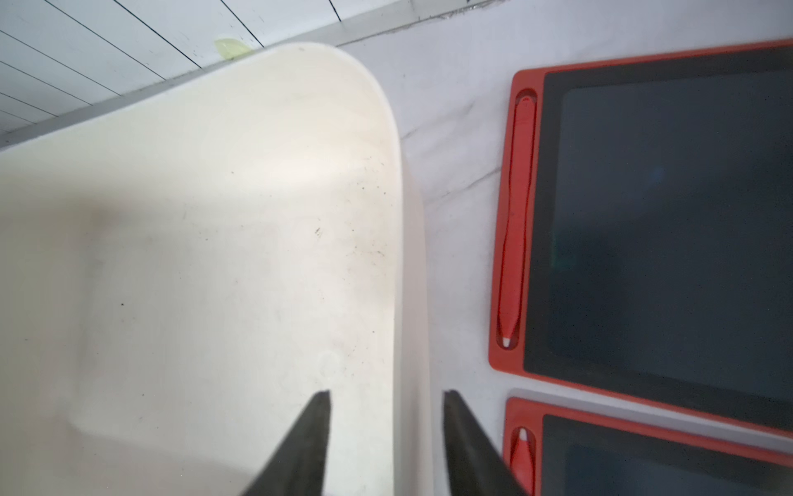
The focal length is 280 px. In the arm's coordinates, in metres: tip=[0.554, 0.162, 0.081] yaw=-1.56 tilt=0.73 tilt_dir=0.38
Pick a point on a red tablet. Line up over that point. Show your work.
Red tablet: pixel (642, 304)
Spot straight below the gripper: (418, 375)
Error right in the image: about 0.097 m
Error up in the image: about 0.033 m
Image right, in the arm's axes = (cos(yaw), sin(yaw)) = (cos(-1.56), sin(-1.56)) = (0.011, -1.000)
Image up, in the arm's axes = (-sin(yaw), cos(yaw)) = (1.000, 0.011)
Move = error right * image right + error up * image up = 0.097 * (0.011, -1.000) + 0.033 * (1.000, 0.011) = (0.034, -0.097) m
New position = tip + move = (0.554, 0.162) + (0.034, -0.097) = (0.588, 0.065) m
Length of the move = sqrt(0.034^2 + (-0.097)^2) = 0.103 m
Lined up before the move (within 0.02 m)? 0.103 >= 0.02, so no
